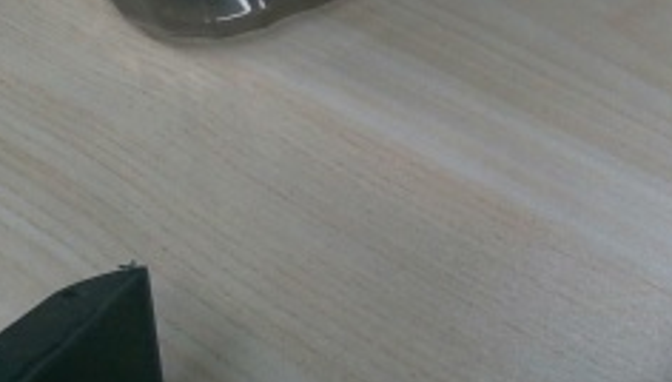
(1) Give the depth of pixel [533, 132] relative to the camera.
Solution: 118 millimetres
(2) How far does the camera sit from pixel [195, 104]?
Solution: 129 millimetres
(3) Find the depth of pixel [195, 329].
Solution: 103 millimetres
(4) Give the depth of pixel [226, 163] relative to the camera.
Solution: 120 millimetres
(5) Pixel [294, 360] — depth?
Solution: 98 millimetres
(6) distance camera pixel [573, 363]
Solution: 93 millimetres
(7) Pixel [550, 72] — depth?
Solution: 125 millimetres
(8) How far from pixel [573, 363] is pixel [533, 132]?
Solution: 46 millimetres
